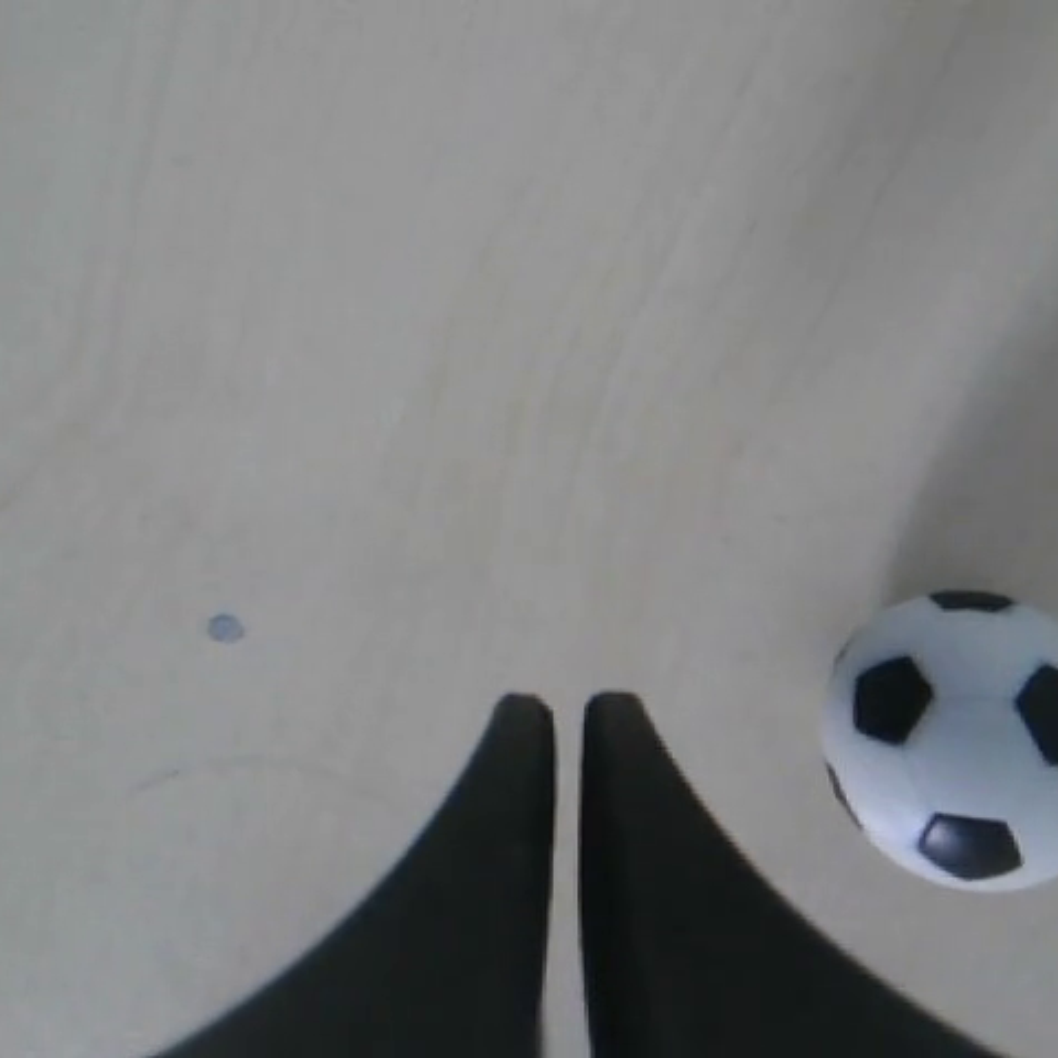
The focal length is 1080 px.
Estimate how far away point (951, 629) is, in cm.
12.6
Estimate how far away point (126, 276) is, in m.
0.141
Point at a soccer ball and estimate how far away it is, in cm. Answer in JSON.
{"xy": [977, 750], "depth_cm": 11.9}
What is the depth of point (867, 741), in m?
0.126
